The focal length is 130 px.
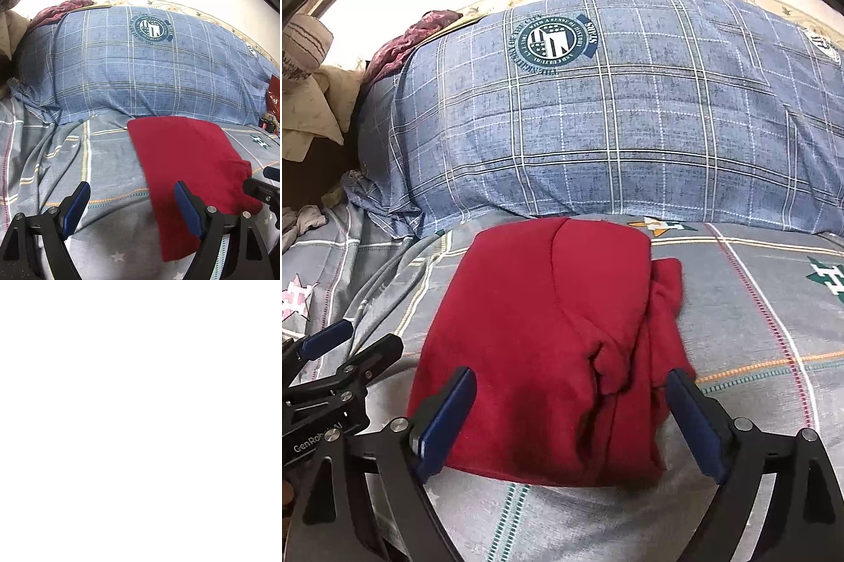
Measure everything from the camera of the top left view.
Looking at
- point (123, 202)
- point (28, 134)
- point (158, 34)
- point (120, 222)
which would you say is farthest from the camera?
point (158, 34)

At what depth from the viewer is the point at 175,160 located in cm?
19.6

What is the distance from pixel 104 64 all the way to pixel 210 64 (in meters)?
0.388

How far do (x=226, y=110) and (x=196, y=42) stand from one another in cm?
29.2

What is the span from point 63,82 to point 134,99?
24.2 cm

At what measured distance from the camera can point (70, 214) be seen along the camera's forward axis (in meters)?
0.064

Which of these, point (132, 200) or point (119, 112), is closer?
point (132, 200)

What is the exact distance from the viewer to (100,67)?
36.2 cm

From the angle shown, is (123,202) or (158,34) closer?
(123,202)

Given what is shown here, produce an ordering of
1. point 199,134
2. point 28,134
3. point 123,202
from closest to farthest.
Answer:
point 123,202, point 199,134, point 28,134

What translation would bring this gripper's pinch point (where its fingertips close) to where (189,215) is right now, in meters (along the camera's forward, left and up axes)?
(-0.051, -0.044, -0.011)

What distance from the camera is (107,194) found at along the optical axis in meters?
0.195

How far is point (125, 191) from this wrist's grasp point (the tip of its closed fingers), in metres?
0.083

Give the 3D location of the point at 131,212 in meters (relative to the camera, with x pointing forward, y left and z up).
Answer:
(0.170, 0.011, -0.102)

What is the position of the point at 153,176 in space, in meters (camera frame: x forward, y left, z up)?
(0.183, -0.019, -0.050)

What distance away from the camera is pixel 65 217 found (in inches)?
2.36

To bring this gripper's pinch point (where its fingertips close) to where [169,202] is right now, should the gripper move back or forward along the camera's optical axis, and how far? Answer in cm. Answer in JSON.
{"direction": "forward", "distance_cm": 2.1}

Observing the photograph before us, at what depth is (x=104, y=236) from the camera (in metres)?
0.139

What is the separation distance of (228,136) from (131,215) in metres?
0.369

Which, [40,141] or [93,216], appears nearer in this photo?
[93,216]

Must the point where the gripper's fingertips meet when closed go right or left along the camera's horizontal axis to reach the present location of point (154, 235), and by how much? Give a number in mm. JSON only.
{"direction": "right", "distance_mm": 30}

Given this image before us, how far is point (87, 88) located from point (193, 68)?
1.209ft

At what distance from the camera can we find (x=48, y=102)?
1.094 feet

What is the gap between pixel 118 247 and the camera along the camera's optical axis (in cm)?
12.8

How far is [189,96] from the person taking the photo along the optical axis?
0.429 meters

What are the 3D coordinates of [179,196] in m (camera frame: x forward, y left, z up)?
(0.101, -0.034, -0.046)
